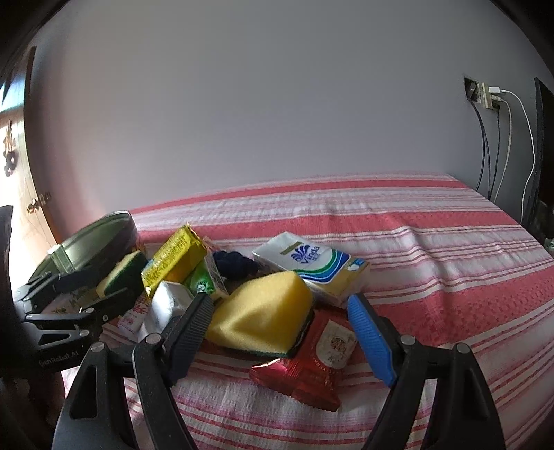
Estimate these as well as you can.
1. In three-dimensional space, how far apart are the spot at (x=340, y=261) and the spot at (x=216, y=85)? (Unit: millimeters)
488 mm
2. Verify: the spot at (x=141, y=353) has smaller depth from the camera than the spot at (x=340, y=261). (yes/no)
Yes
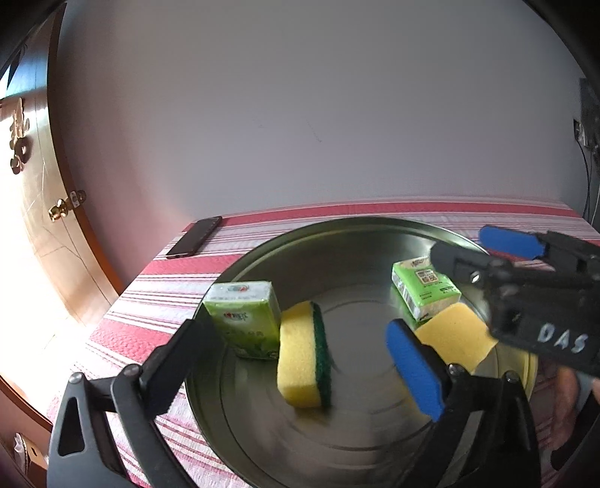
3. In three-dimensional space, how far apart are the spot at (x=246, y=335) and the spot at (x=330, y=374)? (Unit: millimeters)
76 mm
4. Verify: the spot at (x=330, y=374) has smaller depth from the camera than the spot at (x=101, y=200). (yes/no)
Yes
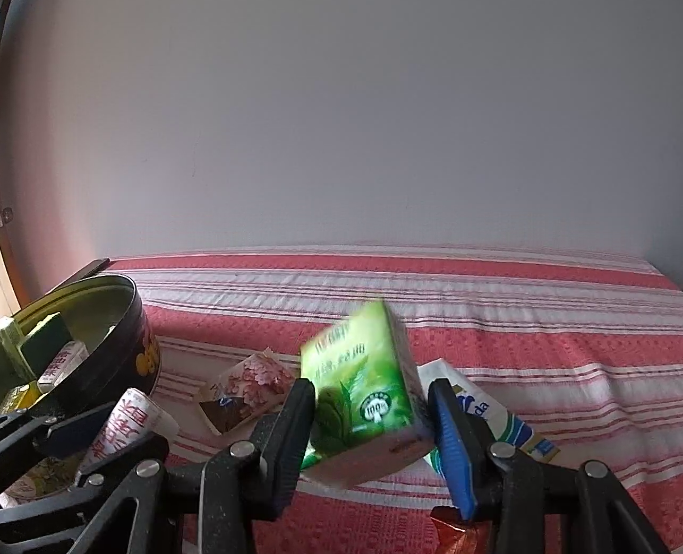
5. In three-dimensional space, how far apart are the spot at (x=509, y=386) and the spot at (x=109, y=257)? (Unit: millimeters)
791 mm
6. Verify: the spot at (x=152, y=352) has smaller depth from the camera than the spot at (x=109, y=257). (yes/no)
Yes
